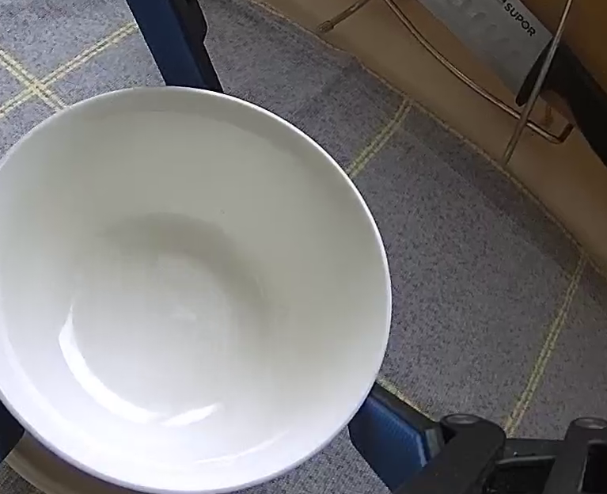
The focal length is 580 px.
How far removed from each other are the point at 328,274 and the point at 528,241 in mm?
223

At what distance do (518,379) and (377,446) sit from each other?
198 mm

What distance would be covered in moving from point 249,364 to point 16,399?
66 millimetres

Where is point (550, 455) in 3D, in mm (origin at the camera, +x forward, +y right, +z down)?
(92, 44, 35)

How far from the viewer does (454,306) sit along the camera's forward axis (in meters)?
0.30

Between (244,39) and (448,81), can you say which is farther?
(448,81)

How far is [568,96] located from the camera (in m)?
0.30

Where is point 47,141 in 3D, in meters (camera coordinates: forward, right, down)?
(0.136, -0.064, -0.027)

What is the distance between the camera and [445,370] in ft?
0.91

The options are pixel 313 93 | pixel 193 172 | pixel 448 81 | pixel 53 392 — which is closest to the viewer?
pixel 53 392

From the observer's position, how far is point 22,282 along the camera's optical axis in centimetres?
13.0

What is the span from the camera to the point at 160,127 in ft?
0.51

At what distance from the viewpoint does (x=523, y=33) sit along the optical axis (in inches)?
11.89

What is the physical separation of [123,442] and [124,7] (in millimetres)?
285

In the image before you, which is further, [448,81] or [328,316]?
[448,81]

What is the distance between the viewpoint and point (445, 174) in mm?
337

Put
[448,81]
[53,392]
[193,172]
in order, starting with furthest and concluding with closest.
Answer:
[448,81] > [193,172] > [53,392]

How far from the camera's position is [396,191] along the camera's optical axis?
319 millimetres

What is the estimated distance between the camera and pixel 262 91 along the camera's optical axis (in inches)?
12.66

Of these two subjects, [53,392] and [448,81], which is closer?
[53,392]

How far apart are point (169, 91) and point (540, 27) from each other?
0.777 feet

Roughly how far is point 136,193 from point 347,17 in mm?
272

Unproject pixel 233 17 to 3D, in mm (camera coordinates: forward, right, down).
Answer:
(345, -39, -143)
